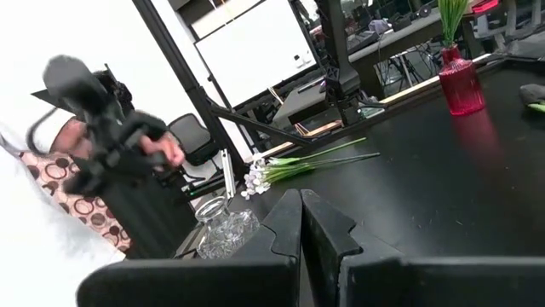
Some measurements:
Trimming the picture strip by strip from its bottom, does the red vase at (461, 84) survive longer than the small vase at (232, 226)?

yes

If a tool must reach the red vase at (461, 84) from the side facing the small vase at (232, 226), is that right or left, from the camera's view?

left

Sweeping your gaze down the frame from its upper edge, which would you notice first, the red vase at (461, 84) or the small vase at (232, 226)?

the red vase

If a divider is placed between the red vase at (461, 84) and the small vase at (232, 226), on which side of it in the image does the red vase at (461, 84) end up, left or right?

right

